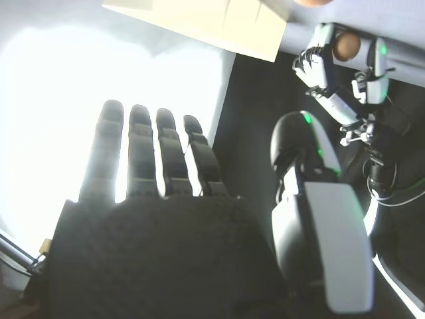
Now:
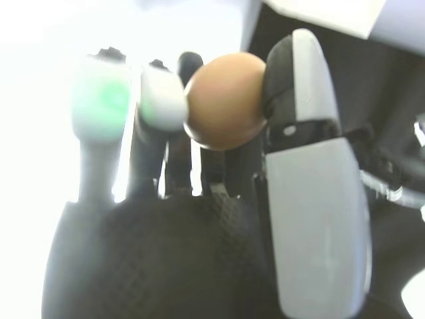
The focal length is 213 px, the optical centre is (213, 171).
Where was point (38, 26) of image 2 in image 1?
[83, 63]
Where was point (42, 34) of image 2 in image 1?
[85, 67]
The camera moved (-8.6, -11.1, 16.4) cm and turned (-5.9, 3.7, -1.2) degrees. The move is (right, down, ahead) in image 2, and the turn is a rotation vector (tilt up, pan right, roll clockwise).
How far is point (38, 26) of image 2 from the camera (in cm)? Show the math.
Match in image 1: (83, 63)
Lens distortion: too large to triangulate
Depth: about 30.8 cm
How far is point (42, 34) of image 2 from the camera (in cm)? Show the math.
Match in image 1: (85, 67)
Lens distortion: too large to triangulate
Depth: about 31.6 cm
